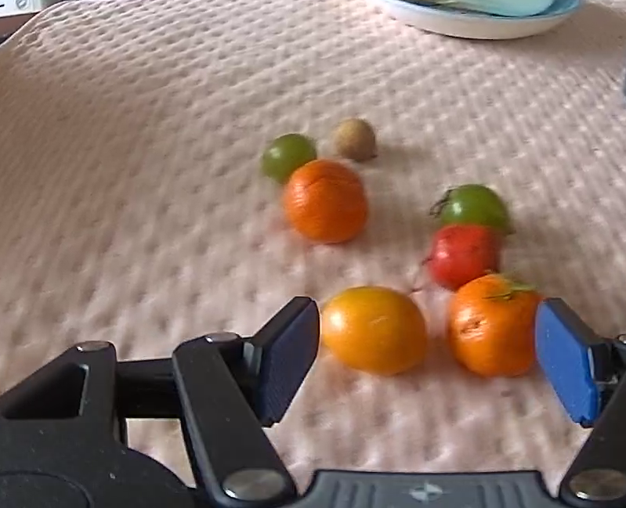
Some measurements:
Estimate how far from the lens pixel (622, 354) is. Answer in a sentence.
Pixel (622, 354) appears at a camera distance of 9.5 centimeters.
Estimate how far from the lens pixel (108, 440) is. Answer in a sentence.
Pixel (108, 440) appears at a camera distance of 7.3 centimeters.
Estimate how far from the lens pixel (613, 364) is. Answer in a sentence.
Pixel (613, 364) appears at a camera distance of 9.7 centimeters.
Estimate how far from the lens pixel (448, 462) is. Answer in a sentence.
Pixel (448, 462) appears at a camera distance of 18.6 centimeters.
Estimate how far from the lens pixel (314, 277) is. Answer in a sentence.
Pixel (314, 277) appears at a camera distance of 25.4 centimeters.
Estimate how far from the lens pixel (133, 6) is. Answer in a sentence.
Pixel (133, 6) appears at a camera distance of 52.2 centimeters.
How far does pixel (414, 212) lie from the point of view of this shot? Answer in a sentence.
The image puts pixel (414, 212) at a depth of 28.4 centimeters.
